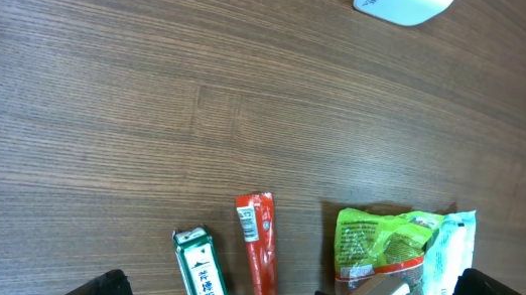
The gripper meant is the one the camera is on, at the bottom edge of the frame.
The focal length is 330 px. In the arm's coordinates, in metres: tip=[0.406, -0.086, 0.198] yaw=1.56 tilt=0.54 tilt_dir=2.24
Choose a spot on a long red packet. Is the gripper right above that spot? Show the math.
Long red packet: pixel (255, 204)
Going straight down, the gripper lands at: (192, 180)
Offset right in the picture ≈ 0.055 m
Offset up in the picture ≈ -0.024 m
Picture right, in the arm's axes = (cos(yaw), sin(yaw)) = (cos(1.56), sin(1.56)) = (0.011, 1.000)
Picture up, in the arm's axes = (-sin(yaw), cos(yaw)) = (-1.000, 0.011)
Move = offset right × picture right + offset up × picture up = 0.055 × (0.011, 1.000) + (-0.024) × (-1.000, 0.011) = (0.025, 0.055) m
Goal = tip + move = (0.406, -0.086) + (0.025, 0.055) = (0.431, -0.031) m
Length of the move = √(0.025² + 0.055²) = 0.060 m
Lined up (within 0.02 m)? 0.060 ≥ 0.02, so no
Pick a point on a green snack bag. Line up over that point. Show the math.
Green snack bag: pixel (380, 242)
Going straight down, the gripper lands at: (192, 180)
Offset right in the picture ≈ 0.203 m
Offset up in the picture ≈ -0.080 m
Picture right, in the arm's axes = (cos(yaw), sin(yaw)) = (cos(1.56), sin(1.56)) = (0.011, 1.000)
Picture up, in the arm's axes = (-sin(yaw), cos(yaw)) = (-1.000, 0.011)
Move = offset right × picture right + offset up × picture up = 0.203 × (0.011, 1.000) + (-0.080) × (-1.000, 0.011) = (0.082, 0.202) m
Goal = tip + move = (0.406, -0.086) + (0.082, 0.202) = (0.488, 0.116) m
Length of the move = √(0.082² + 0.202²) = 0.218 m
Lined up already (within 0.02 m)? 0.218 ≥ 0.02, so no
